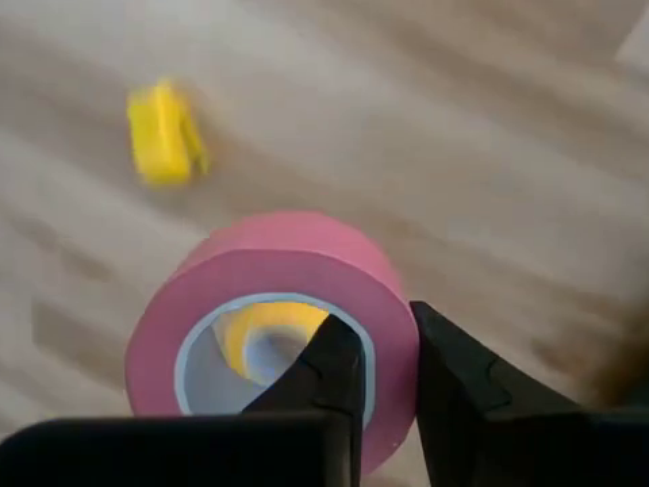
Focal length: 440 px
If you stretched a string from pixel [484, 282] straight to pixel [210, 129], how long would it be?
Approximately 0.135 m

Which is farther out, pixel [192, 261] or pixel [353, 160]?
Pixel [353, 160]

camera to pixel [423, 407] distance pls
Approximately 0.082 m

